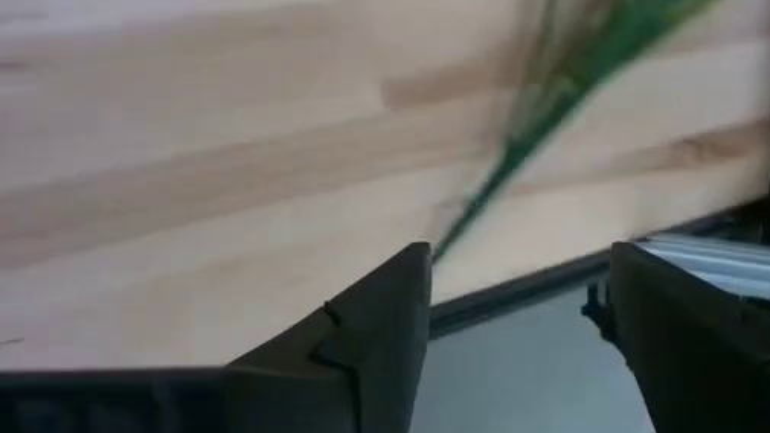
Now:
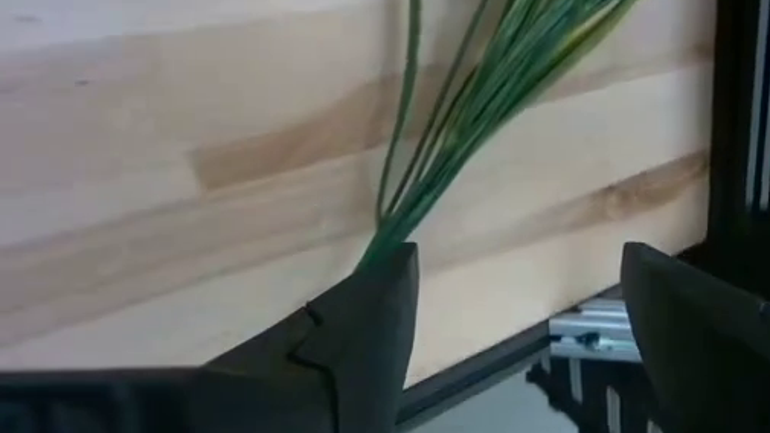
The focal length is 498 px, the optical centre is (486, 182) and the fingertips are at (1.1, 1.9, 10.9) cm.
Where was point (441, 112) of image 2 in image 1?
[562, 66]
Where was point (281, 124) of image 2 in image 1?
[444, 64]
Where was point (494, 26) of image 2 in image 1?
out of view
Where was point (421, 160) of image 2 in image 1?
[544, 103]
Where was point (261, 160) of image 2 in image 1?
[427, 91]
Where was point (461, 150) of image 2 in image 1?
[575, 96]
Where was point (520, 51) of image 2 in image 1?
[634, 17]
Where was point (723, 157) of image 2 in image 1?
out of view
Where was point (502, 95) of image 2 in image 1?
[616, 53]
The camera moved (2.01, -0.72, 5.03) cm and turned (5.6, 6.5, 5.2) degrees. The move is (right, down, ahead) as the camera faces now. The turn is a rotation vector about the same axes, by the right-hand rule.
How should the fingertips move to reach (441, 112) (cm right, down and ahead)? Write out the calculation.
In image 1: (562, 66)
Lens distortion: small
Corrected for the turn = (562, 66) rotated by (-5.6, -6.5, -5.2) degrees = (496, 113)
Parallax in x = 496 - 441 = 55 px
Pixels from centre = 496 - 486 = 10 px
Depth = (focal length · move right - pixels from centre · move ahead) / parallax = (498 · 2.01 - 10 · 5.03) / 55 = (1000.98 - 50.3) / 55 = 950.68 / 55 = 17.3 cm
Right of the camera = (x - centre x) · depth / focal length = (441 - 486) · 17.3 / 498 = -1.6 cm
Down from the camera = (y - centre y) · depth / focal length = (112 - 182) · 17.3 / 498 = -2.4 cm
From the fingertips = (right, down, depth) - fingertips = (-1.6, -2.4, 17.3) - (1.1, 1.9, 10.9) = (-2.7, -4.3, 6.4) cm
Would closing now pinch that exact spot? no
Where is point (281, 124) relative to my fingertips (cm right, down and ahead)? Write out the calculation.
In image 1: (444, 64)
Lens distortion: small
Corrected for the turn = (444, 64) rotated by (-5.6, -6.5, -5.2) degrees = (379, 120)
Parallax in x = 379 - 281 = 98 px
Pixels from centre = 379 - 486 = -107 px
Depth = (focal length · move right - pixels from centre · move ahead) / parallax = (498 · 2.01 - (-107) · 5.03) / 98 = (1000.98 - (-538.21)) / 98 = 1539.19 / 98 = 15.7 cm
Right of the camera = (x - centre x) · depth / focal length = (281 - 486) · 15.7 / 498 = -6.5 cm
Down from the camera = (y - centre y) · depth / focal length = (124 - 182) · 15.7 / 498 = -1.8 cm
From the fingertips = (right, down, depth) - fingertips = (-6.5, -1.8, 15.7) - (1.1, 1.9, 10.9) = (-7.6, -3.7, 4.8) cm
Would closing now pinch that exact spot? no
